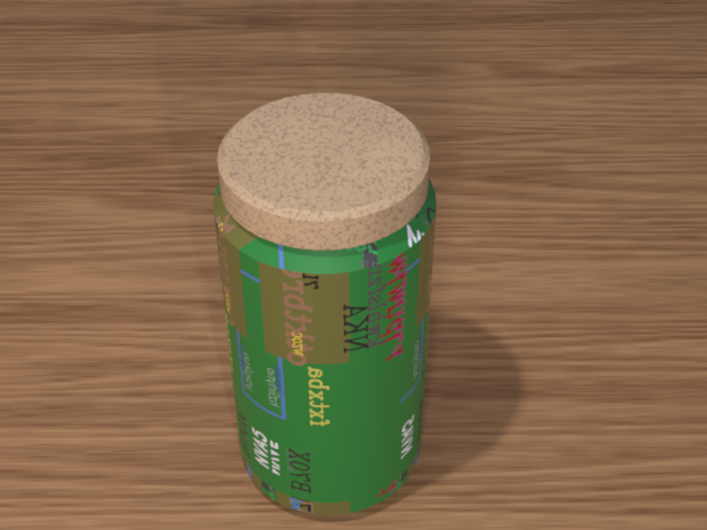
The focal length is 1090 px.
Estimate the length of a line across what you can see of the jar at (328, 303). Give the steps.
Physical span ~ 6.8 cm
Edge pixels: (226, 315), (429, 292)
Span in pixels = sqrt((429 - 226)**2 + (315 - 292)**2) = 204 px
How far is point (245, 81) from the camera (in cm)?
63.6
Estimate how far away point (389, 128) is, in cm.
34.5
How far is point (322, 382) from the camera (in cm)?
35.6
